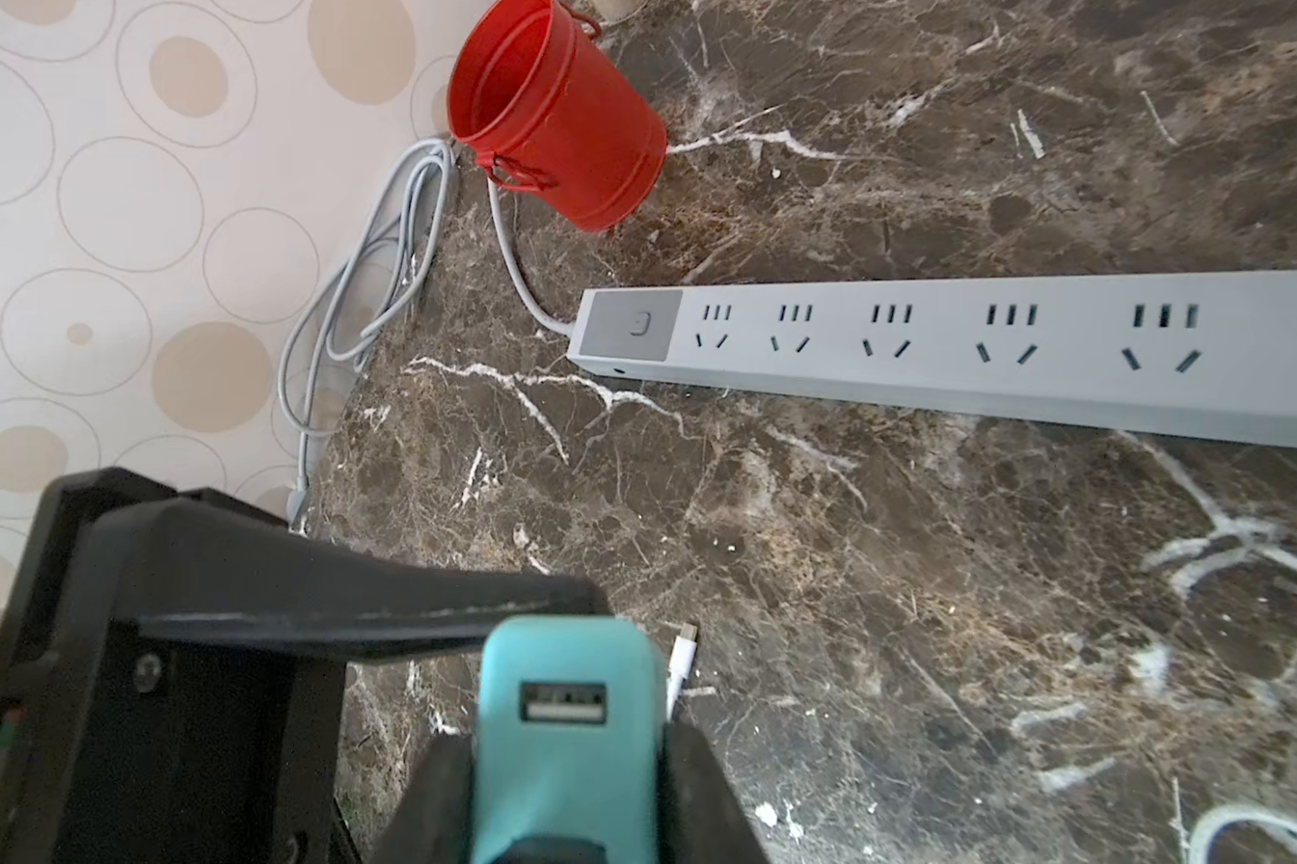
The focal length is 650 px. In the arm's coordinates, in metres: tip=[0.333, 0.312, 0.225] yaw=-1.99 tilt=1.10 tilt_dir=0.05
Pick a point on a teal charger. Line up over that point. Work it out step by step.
Teal charger: pixel (566, 673)
Where the gripper would land: (570, 765)
Gap right in the image ≈ 0.006 m
Gap up in the image ≈ 0.010 m
Image right, in the arm's axes = (cos(yaw), sin(yaw)) = (cos(-1.99), sin(-1.99)) = (-0.407, -0.913)
Image up, in the arm's axes = (-sin(yaw), cos(yaw)) = (0.913, -0.407)
Move = gap right × image right + gap up × image up = 0.006 × (-0.407, -0.913) + 0.010 × (0.913, -0.407) = (0.007, -0.010) m
Goal = tip + move = (0.333, 0.312) + (0.007, -0.010) = (0.340, 0.302) m
Length of the move = √(0.007² + (-0.010)²) = 0.012 m
Lined up before moving (within 0.02 m)? 0.012 < 0.02, so yes
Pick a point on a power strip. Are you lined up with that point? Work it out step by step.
Power strip: pixel (1045, 362)
Where the gripper would land: (570, 765)
Gap right in the image ≈ 0.064 m
Gap up in the image ≈ 0.115 m
Image right, in the arm's axes = (cos(yaw), sin(yaw)) = (cos(-1.99), sin(-1.99)) = (-0.407, -0.913)
Image up, in the arm's axes = (-sin(yaw), cos(yaw)) = (0.913, -0.407)
Move = gap right × image right + gap up × image up = 0.064 × (-0.407, -0.913) + 0.115 × (0.913, -0.407) = (0.079, -0.105) m
Goal = tip + move = (0.333, 0.312) + (0.079, -0.105) = (0.412, 0.207) m
Length of the move = √(0.079² + (-0.105)²) = 0.131 m
Lined up (within 0.02 m)? 0.131 ≥ 0.02, so no
